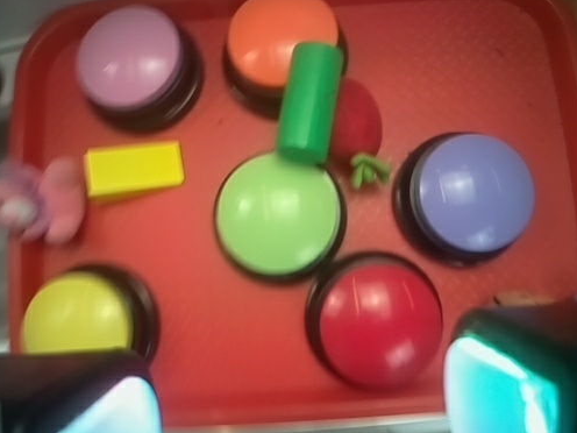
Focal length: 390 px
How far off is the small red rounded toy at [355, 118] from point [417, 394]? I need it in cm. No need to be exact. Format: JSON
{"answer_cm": 18}
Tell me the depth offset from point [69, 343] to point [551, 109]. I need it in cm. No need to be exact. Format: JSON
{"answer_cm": 4}
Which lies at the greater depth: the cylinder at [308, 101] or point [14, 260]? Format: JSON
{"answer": "point [14, 260]"}
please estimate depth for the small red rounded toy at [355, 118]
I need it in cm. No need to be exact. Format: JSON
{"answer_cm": 22}
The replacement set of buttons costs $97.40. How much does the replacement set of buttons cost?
$97.40.
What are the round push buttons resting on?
A red tray.
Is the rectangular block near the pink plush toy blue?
No, the rectangular block near the pink plush toy is yellow.
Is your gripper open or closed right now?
It's open.
